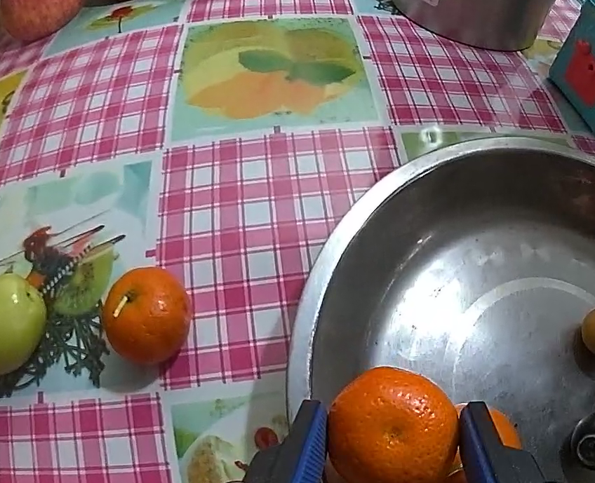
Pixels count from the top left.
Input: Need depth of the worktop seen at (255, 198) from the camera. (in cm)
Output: 20.7 cm
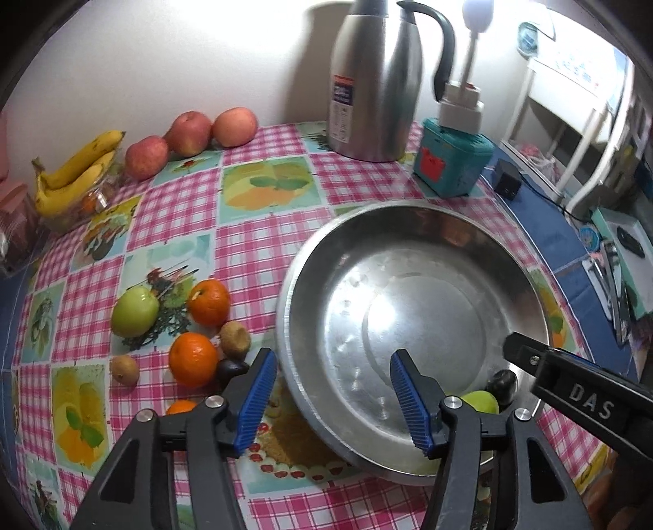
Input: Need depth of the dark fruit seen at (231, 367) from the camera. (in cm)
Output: 15.1 cm
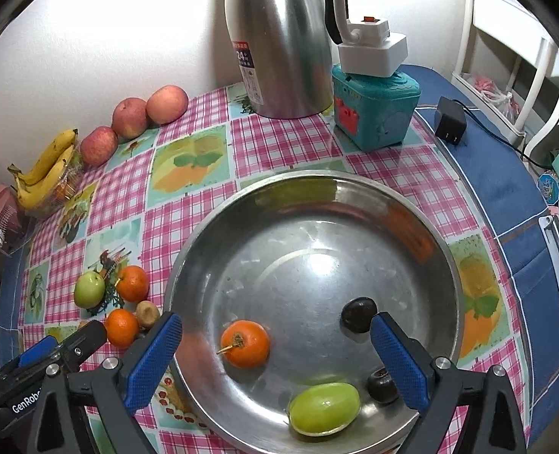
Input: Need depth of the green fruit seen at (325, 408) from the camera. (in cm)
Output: 11.2 cm
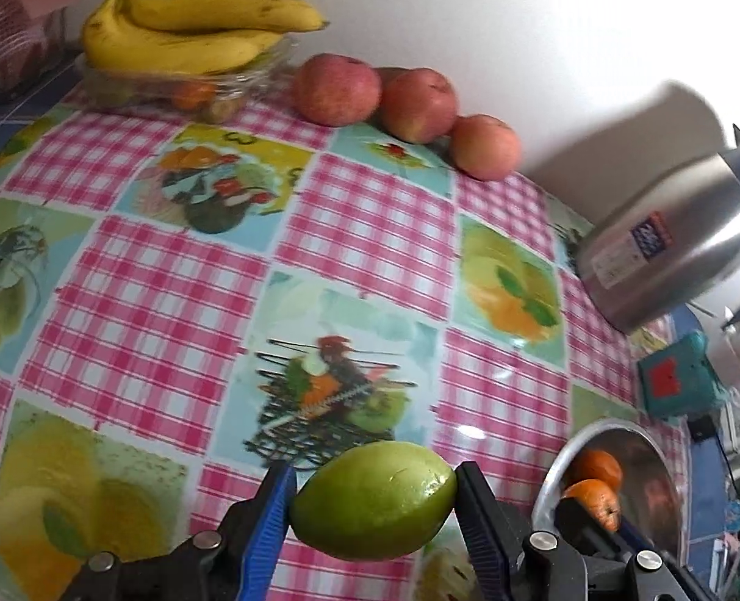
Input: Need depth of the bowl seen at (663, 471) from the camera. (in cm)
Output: 23.9 cm
